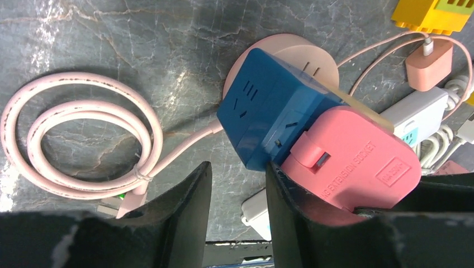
In a swap of the blue cube @ (268, 111) and the pink plug, is the blue cube @ (268, 111)'s trip across the image toward the left or right?

Right.

Cropping steadily from the right border, which object starts losing pixels first: the blue cube @ (268, 111) or the pink plug?

The pink plug.

